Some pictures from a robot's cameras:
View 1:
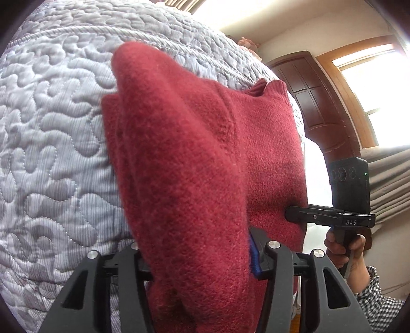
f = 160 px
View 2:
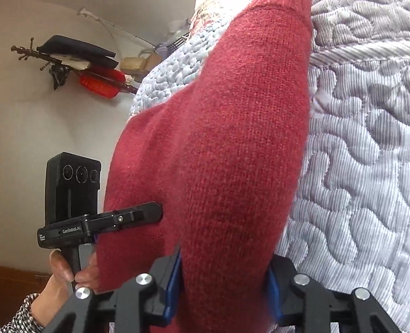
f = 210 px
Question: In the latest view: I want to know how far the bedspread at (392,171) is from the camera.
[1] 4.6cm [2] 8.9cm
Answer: 2

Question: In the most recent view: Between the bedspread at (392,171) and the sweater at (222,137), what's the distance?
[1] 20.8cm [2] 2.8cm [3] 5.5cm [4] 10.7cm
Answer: 4

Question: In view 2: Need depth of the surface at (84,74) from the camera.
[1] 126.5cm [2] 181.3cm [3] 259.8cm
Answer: 2

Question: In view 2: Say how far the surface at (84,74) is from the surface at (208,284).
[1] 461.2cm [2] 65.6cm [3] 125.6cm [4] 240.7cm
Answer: 4

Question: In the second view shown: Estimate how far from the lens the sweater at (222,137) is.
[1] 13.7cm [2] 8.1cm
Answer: 2

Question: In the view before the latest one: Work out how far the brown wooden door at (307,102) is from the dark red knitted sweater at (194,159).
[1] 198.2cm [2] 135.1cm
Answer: 2

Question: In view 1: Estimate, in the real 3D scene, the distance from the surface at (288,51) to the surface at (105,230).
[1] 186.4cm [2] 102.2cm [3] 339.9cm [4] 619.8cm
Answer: 1

